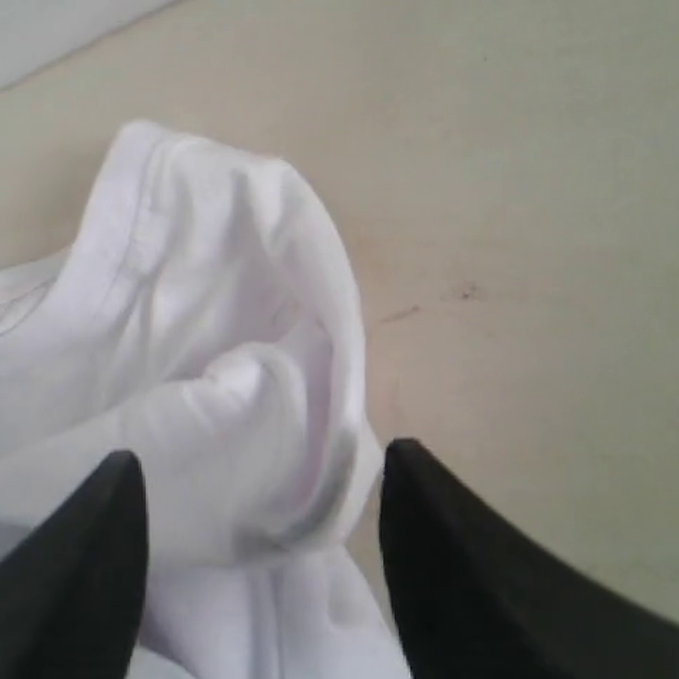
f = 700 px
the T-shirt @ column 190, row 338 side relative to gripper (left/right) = Left
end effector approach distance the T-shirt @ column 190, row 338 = 0.09 m
